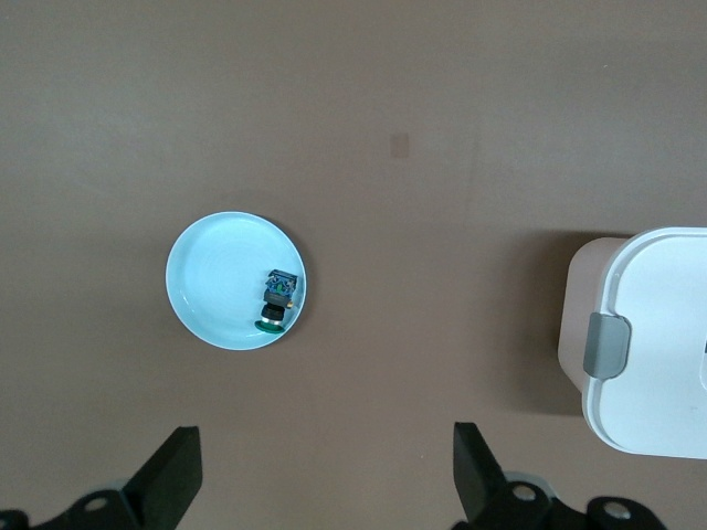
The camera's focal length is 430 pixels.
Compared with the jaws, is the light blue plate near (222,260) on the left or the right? left
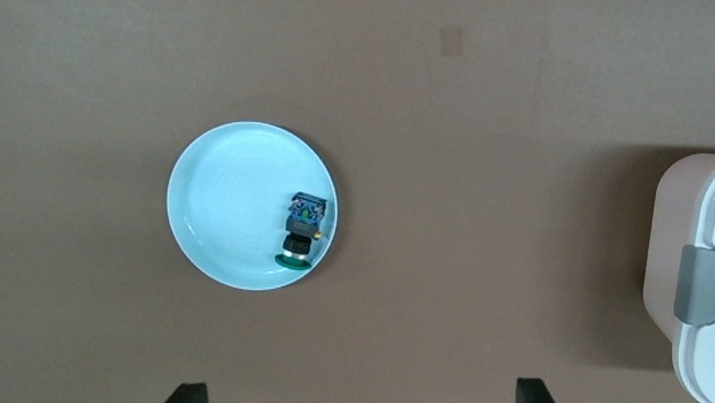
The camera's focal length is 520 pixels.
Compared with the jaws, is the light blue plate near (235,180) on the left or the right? left
